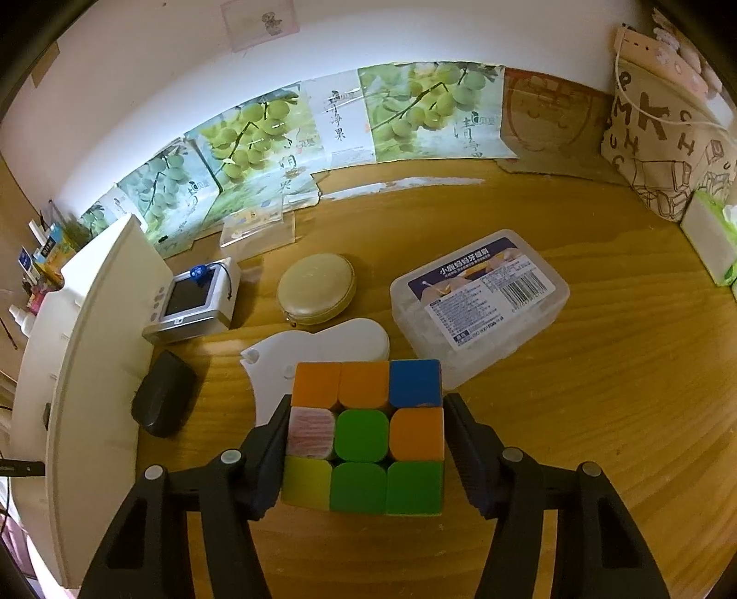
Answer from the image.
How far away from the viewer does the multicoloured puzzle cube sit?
0.087 m
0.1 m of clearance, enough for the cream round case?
yes
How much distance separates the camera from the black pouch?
0.147 m
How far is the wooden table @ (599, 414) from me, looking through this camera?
0.119 m
